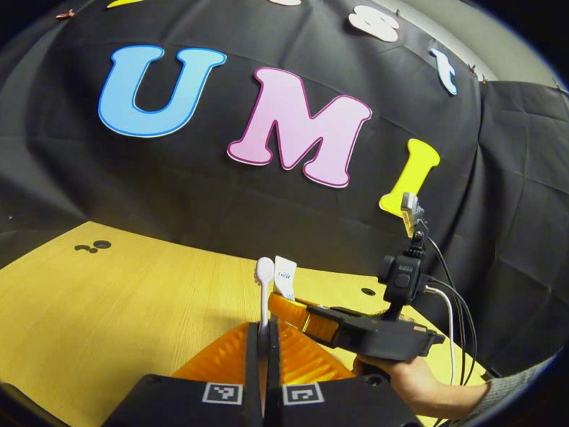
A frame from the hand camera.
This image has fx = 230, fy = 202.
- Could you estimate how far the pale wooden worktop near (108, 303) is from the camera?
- 29.7 centimetres
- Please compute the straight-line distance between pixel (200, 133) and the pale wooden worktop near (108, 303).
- 47.6 centimetres
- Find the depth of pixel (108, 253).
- 44.7 centimetres
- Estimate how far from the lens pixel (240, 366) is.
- 7.9 centimetres
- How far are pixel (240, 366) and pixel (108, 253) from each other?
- 56.5 centimetres
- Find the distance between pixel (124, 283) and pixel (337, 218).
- 59.9 centimetres
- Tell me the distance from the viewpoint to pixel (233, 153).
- 53.9 centimetres
